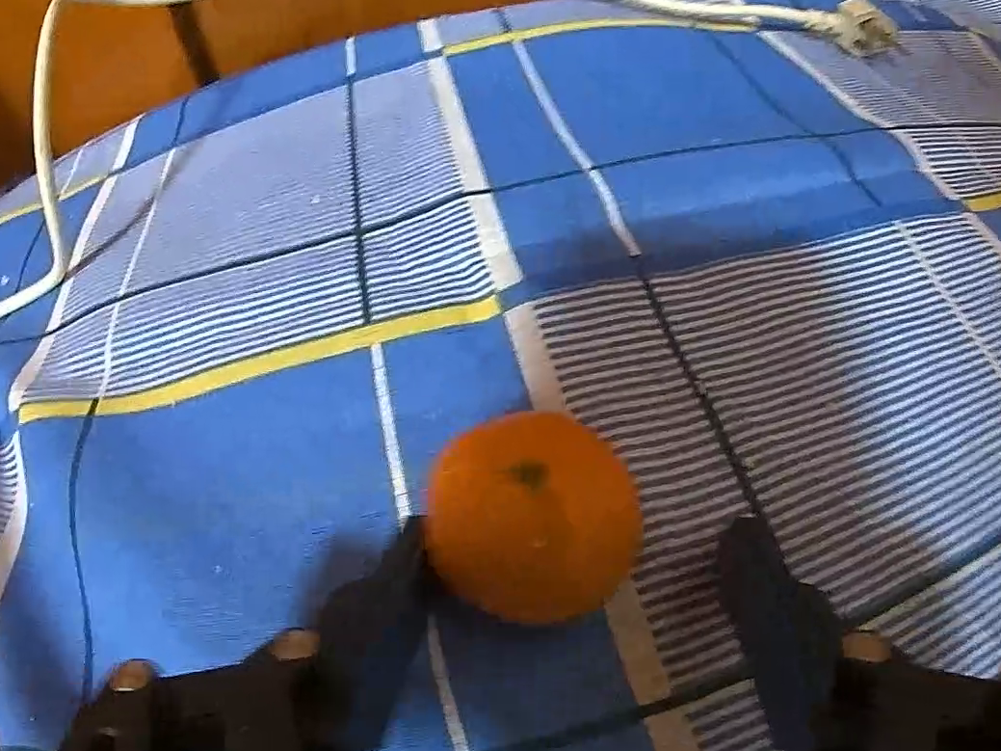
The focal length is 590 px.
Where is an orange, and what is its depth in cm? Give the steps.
Pixel: (531, 499)
Edges: (426, 518), (641, 518)
Apparent size = 641 - 426 = 215 px
Actual size ≈ 3.7 cm
Distance from the camera = focal length * actual size / apparent size = 590 * 3.7 / 215 = 10.2 cm
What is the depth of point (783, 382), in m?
0.146
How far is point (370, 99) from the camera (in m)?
0.223
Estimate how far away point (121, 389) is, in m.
0.141
